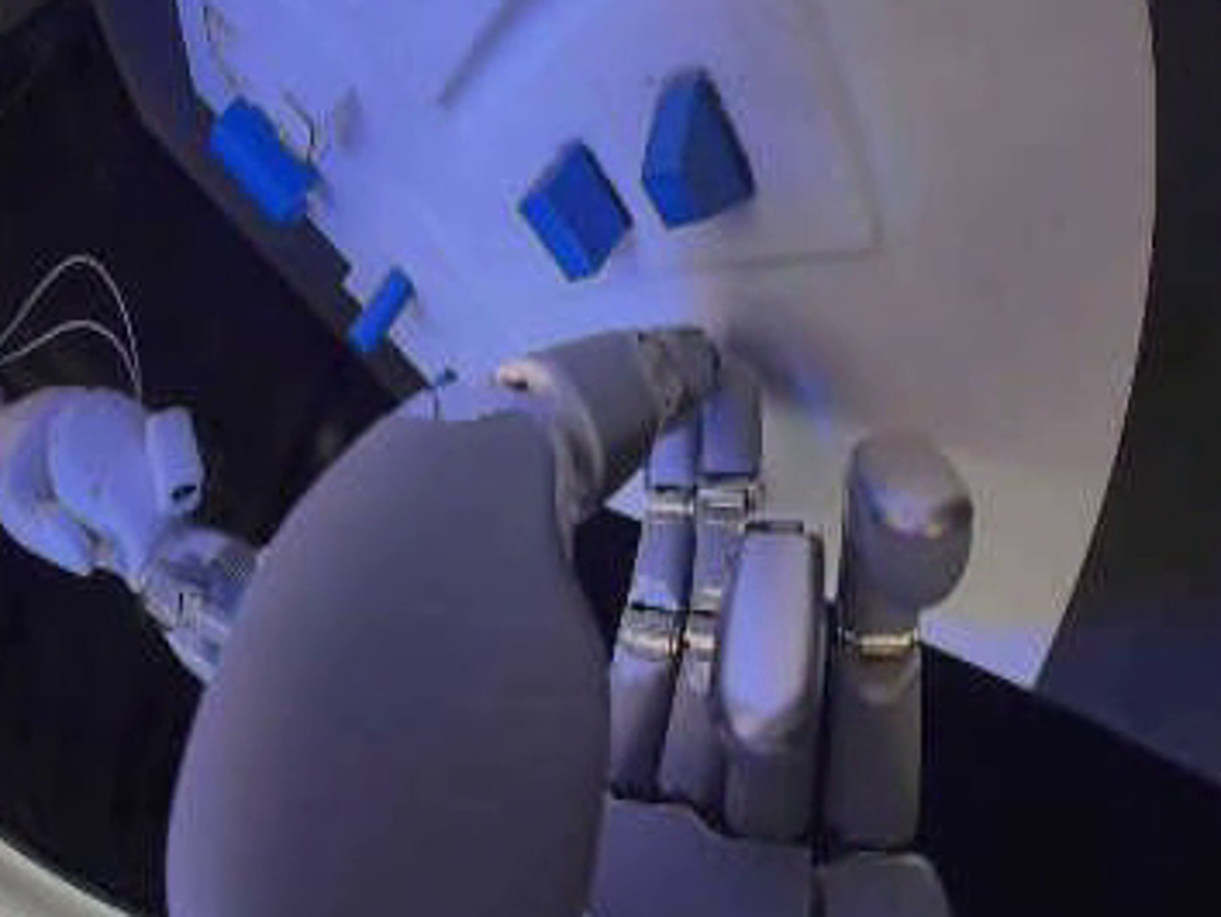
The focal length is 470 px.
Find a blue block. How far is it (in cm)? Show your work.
Location: (695, 163)
Endpoints: (660, 94), (717, 217)
Size in the image = sqrt((717 - 660)^2 + (217 - 94)^2) = 136 px
Actual size ≈ 2.1 cm
Distance = focal length * actual size / size in the image = 470 * 2.1 / 136 = 7.3 cm
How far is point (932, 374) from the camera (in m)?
0.084
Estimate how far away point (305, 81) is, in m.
0.128
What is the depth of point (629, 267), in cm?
12.0
